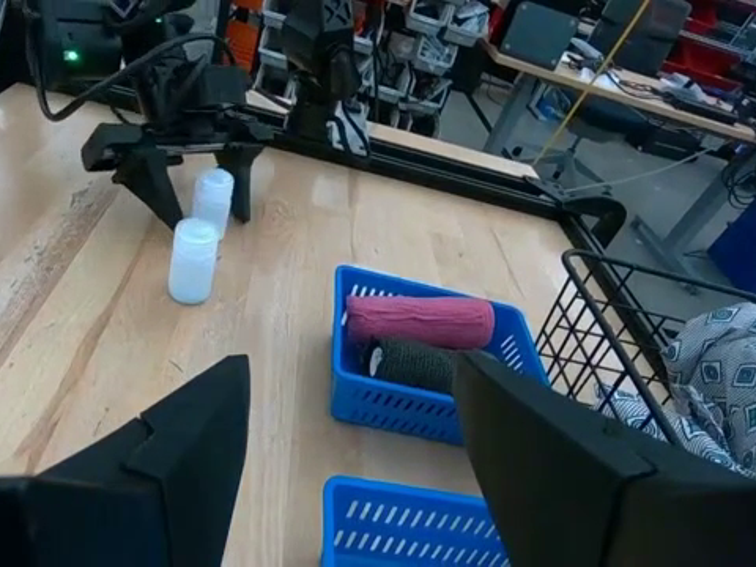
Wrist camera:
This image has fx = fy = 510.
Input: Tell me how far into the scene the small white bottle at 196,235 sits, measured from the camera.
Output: 379 mm
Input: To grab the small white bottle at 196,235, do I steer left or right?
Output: left
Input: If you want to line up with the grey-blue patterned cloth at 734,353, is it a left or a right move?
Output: right
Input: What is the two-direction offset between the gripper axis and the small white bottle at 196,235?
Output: 93 mm left, 42 mm down
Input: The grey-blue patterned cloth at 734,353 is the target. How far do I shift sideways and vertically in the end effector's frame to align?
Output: 283 mm right, 108 mm down
